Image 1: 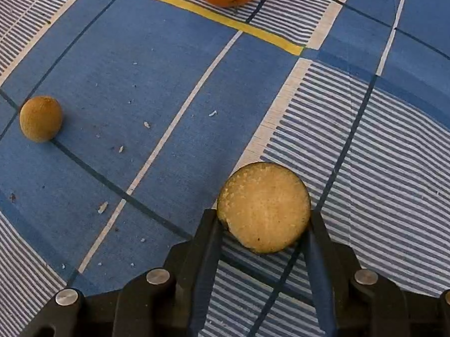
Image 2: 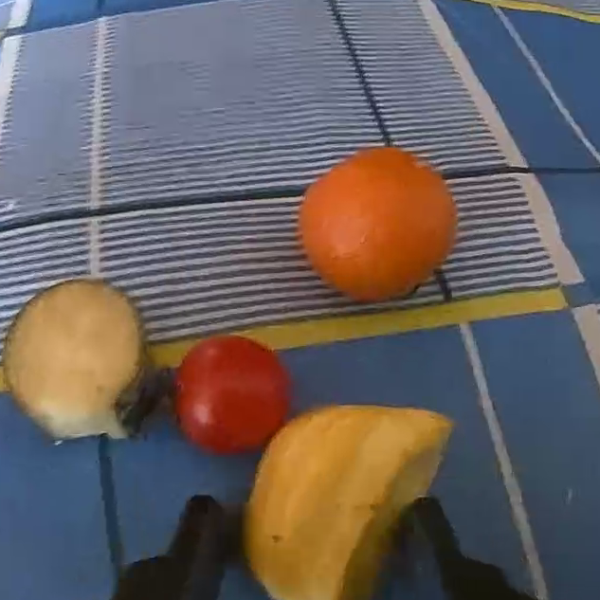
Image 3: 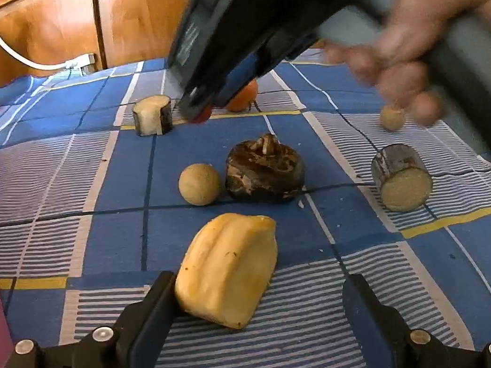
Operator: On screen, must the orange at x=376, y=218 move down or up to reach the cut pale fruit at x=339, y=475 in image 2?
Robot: down
